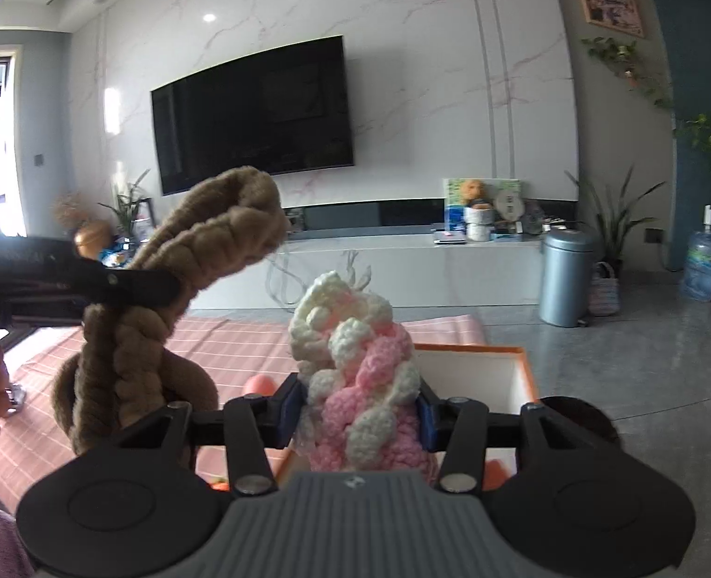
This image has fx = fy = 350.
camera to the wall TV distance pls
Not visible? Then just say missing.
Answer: About 1.57 meters
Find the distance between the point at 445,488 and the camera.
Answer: About 0.06 meters
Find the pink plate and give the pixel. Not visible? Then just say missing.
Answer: missing
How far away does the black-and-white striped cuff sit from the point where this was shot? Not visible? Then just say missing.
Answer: missing
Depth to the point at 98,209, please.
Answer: About 2.12 meters
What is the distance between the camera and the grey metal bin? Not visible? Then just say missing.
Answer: About 1.25 meters
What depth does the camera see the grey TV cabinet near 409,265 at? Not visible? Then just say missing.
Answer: About 1.58 meters
